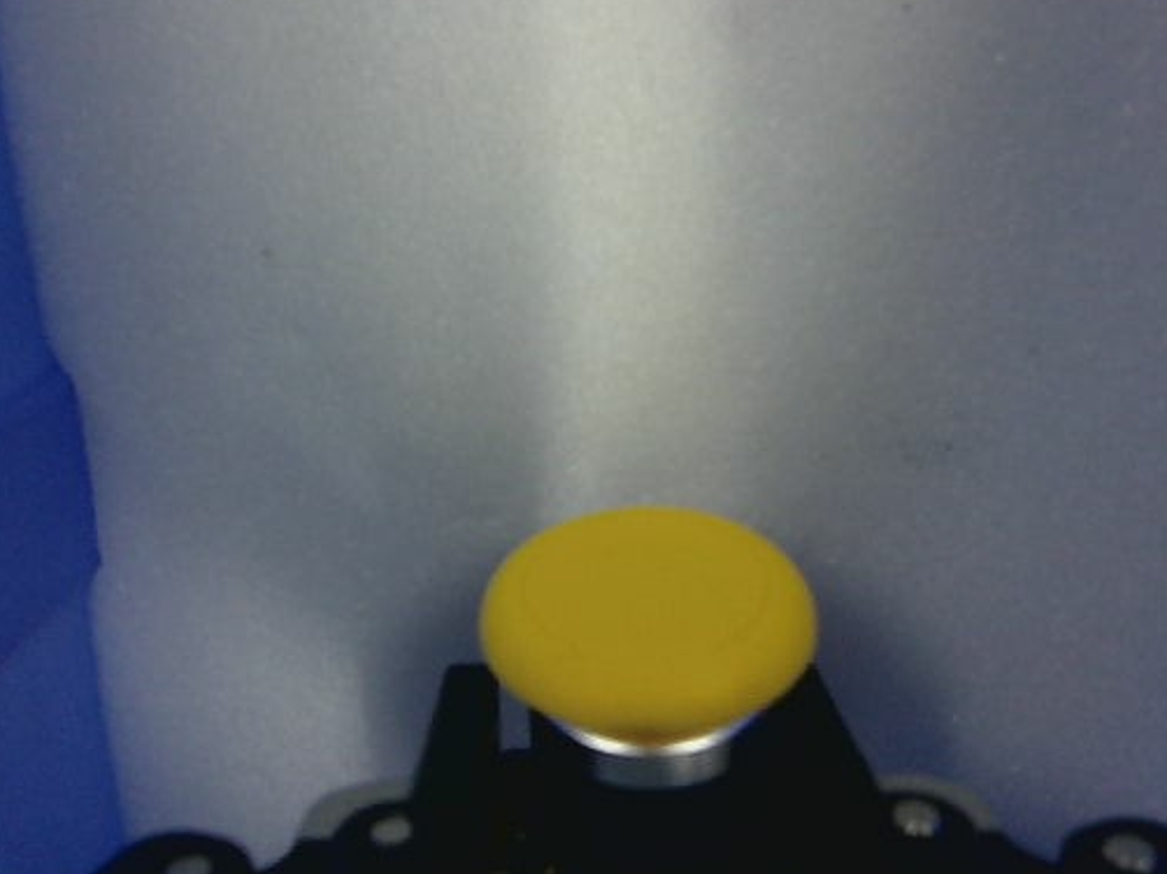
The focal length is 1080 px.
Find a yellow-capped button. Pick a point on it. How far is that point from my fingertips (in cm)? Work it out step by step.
Where the fingertips would meet: at (628, 728), depth ≈ 16.0 cm
Yellow-capped button: at (645, 624), depth ≈ 12.8 cm
Forward = object depth − fingertip depth = 12.8 − 16.0 = -3.2 cm
Right of the fingertips ≈ 0.0 cm
Down from the fingertips ≈ -2.4 cm
Straight-line distance = √(forward² + right² + down²) = √((-3.2)² + 0.0² + (-2.4)²) = 4.0 cm
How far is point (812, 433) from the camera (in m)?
0.147
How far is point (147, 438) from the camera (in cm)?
15.7
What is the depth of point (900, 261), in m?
0.139
